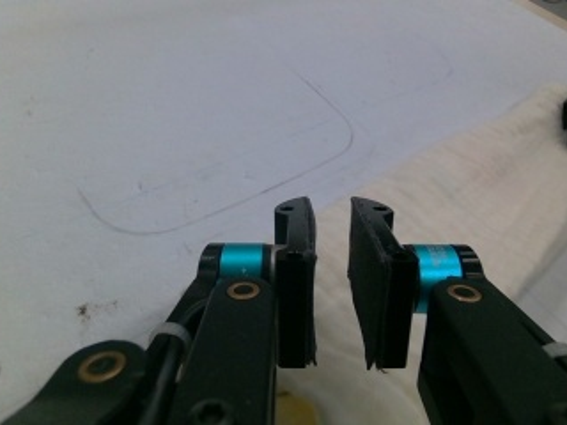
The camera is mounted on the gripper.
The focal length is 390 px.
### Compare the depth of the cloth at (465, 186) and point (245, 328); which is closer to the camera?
point (245, 328)

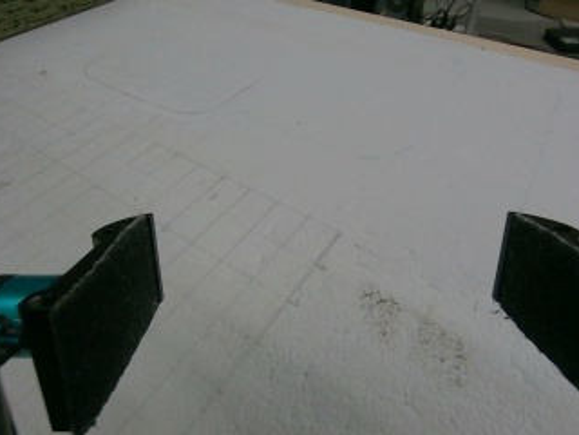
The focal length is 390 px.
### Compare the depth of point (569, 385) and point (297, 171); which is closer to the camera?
point (569, 385)

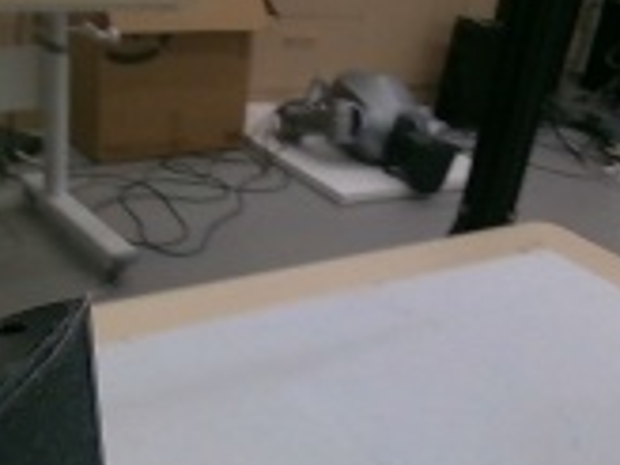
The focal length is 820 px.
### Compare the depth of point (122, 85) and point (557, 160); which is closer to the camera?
point (122, 85)

